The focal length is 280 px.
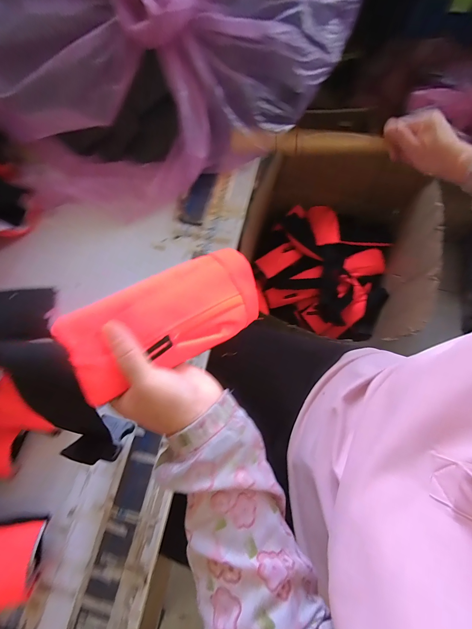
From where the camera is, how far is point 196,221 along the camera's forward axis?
1.613 feet

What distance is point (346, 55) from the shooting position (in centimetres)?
129.5

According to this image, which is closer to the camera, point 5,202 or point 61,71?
point 61,71

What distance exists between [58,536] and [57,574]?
43 mm

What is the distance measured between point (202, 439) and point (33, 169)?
1.928ft

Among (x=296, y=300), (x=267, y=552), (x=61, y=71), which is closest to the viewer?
(x=267, y=552)

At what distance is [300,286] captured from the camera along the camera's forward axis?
39.56 inches

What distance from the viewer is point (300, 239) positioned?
1.01m

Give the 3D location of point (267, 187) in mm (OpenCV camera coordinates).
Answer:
(90, -363, 786)

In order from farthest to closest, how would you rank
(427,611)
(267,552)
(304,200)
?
(304,200), (267,552), (427,611)

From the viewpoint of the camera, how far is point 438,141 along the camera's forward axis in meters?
0.39

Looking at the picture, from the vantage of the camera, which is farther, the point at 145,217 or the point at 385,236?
the point at 385,236

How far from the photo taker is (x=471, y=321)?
1.14 meters

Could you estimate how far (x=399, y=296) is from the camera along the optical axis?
0.85m

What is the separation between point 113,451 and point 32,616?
0.22 m

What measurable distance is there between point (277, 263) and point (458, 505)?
908 mm

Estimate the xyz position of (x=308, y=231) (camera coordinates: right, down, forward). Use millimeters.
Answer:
(271, -308, 1026)

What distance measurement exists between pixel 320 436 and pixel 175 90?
526mm

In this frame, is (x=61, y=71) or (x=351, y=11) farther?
(x=351, y=11)

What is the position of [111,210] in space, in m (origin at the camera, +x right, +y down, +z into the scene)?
(-0.208, -0.174, 0.461)

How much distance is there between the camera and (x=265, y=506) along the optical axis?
236 mm

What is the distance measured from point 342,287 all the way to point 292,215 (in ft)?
1.10

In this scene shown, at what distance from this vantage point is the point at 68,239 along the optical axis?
1.504 feet
